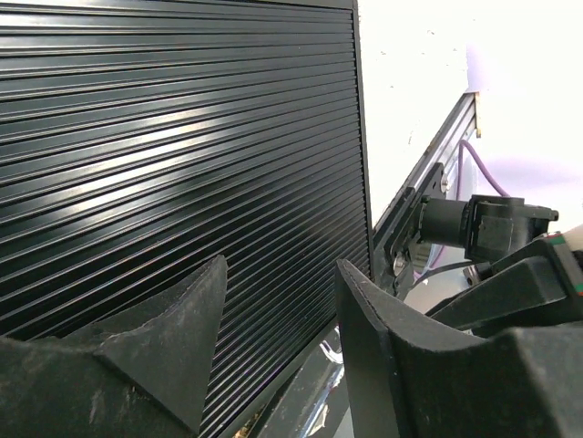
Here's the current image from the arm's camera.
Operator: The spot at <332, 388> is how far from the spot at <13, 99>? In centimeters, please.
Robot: Approx. 11.6 cm
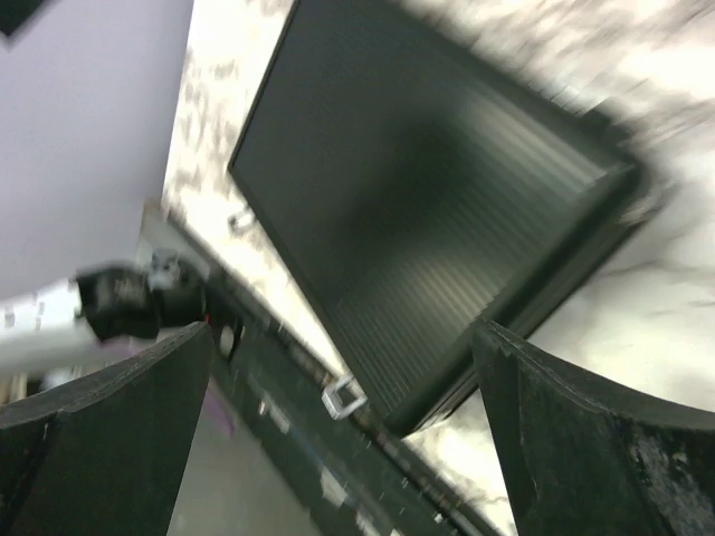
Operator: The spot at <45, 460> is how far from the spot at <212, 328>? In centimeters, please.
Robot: Approx. 53.7 cm
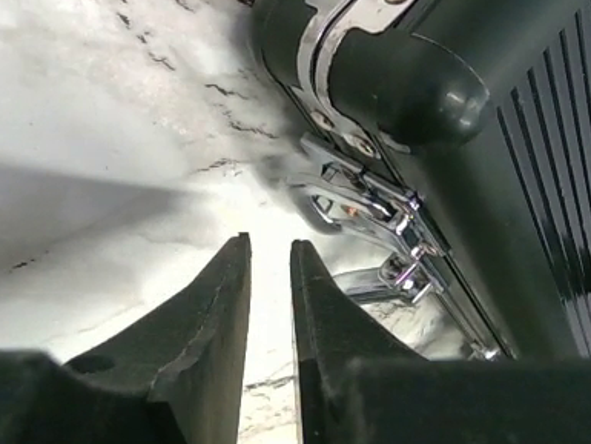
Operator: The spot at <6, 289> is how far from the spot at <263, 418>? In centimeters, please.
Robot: Approx. 12.2 cm
